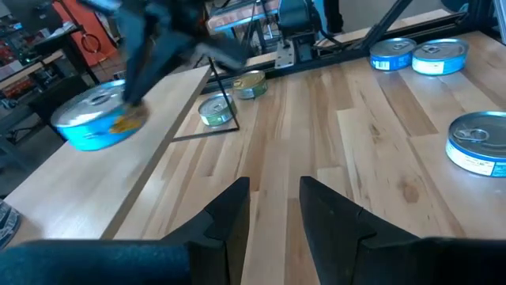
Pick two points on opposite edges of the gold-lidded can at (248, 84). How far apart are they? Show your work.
Real size ≈ 7.9 cm
Opposite edges: (234, 88), (265, 81)
Size in pixels = sqrt((265 - 234)^2 + (88 - 81)^2) = 32 px
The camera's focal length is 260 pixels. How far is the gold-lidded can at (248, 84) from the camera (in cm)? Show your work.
Distance = focal length * real size / size in pixels = 260 * 7.9 / 32 = 64.2 cm
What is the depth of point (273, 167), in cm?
42.0
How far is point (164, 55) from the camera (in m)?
0.23
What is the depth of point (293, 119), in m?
0.50
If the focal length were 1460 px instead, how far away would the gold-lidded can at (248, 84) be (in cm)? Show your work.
Distance = focal length * real size / size in pixels = 1460 * 7.9 / 32 = 360.4 cm
